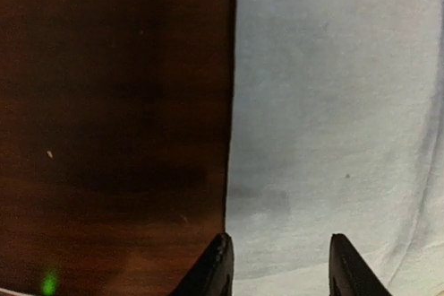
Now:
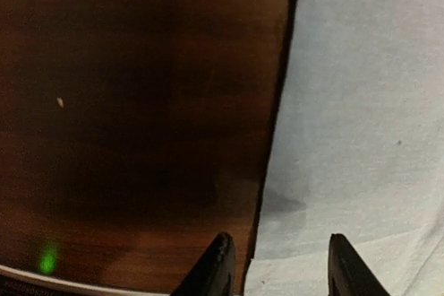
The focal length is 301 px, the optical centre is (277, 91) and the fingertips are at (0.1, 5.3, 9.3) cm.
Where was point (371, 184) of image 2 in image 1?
[324, 213]
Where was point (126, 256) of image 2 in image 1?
[117, 279]
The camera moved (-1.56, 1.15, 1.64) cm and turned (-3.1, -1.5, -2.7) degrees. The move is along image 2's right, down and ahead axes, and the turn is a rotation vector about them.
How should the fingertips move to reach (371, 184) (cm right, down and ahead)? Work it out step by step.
Same point in image 1: (324, 213)
Lens distortion: large, but it mostly cancels out here
Corrected for the turn = (324, 213) rotated by (3.1, 1.5, 2.7) degrees = (326, 197)
Parallax in x = 326 - 371 = -45 px
Pixels from centre = 326 - 277 = 49 px
Depth = (focal length × move right - pixels from centre × move ahead) / parallax = (301 × (-1.56) - 49 × 1.64) / (-45) = (-469.56 - 80.36) / (-45) = -549.92 / (-45) = 12.2 cm
Right of the camera ≈ 4.1 cm
Down from the camera ≈ 4.0 cm
Offset = (right, down, depth) - fingertips = (4.1, 4.0, 12.2) - (0.1, 5.3, 9.3) = (4.0, -1.3, 2.9) cm
Between the fingers? no
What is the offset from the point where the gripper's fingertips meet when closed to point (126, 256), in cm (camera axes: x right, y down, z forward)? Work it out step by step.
Same point in image 1: (117, 279)
Lens distortion: too large to triangulate
Depth ≈ 10.8 cm
Right of the camera ≈ -6.7 cm
Down from the camera ≈ 7.3 cm
Offset = (right, down, depth) - fingertips = (-6.7, 7.3, 10.8) - (0.1, 5.3, 9.3) = (-6.8, 2.0, 1.5) cm
Between the fingers? no
